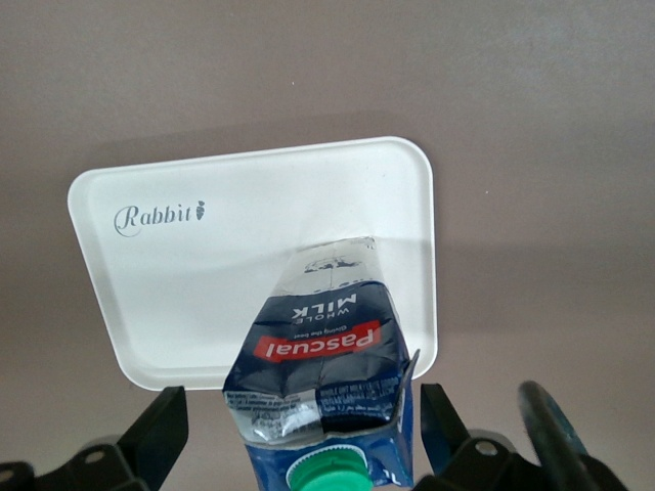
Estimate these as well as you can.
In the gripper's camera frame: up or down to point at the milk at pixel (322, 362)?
Camera frame says up.
